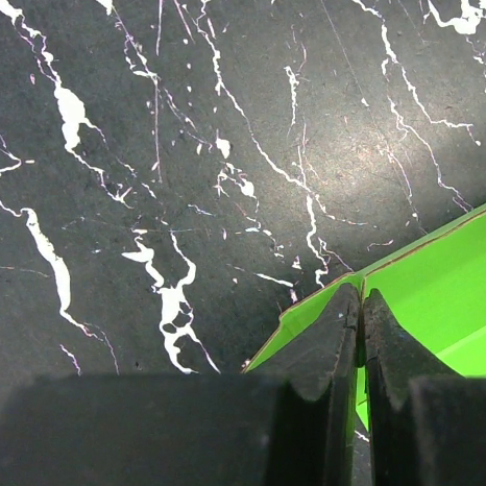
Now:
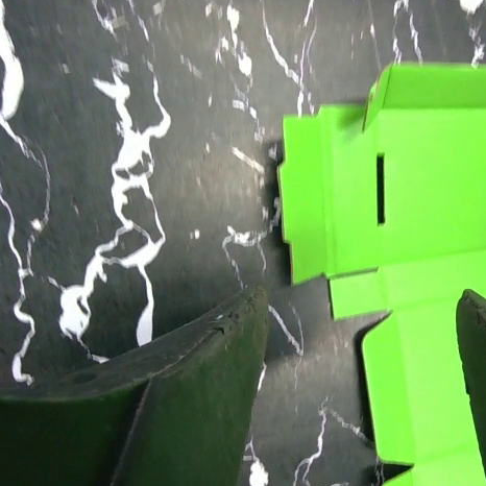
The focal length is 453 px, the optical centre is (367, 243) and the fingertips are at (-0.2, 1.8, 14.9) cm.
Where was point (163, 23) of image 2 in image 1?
[164, 179]
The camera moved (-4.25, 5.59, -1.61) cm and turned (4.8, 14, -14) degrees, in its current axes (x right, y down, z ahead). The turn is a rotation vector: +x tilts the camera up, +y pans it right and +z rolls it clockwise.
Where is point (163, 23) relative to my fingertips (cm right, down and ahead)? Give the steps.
Same point in image 1: (164, 179)
Lens distortion: small
Corrected for the turn = (164, 179) rotated by (-4.8, -14, 14) degrees = (38, 142)
Shift in x = 38 - 163 = -125 px
Pixels from centre = 38 - 367 = -329 px
Depth = (focal length * move right - pixels from centre * move ahead) / shift = (453 * (-4.25) - (-329) * (-1.61)) / (-125) = (-1925.25 - 529.69) / (-125) = -2454.94 / (-125) = 19.6 cm
Right of the camera ~ -9.0 cm
Down from the camera ~ -9.7 cm
From the fingertips = (right, down, depth) - fingertips = (-9.0, -9.7, 19.6) - (-0.2, 1.8, 14.9) = (-8.8, -11.5, 4.7) cm
Would closing now pinch that exact spot? no
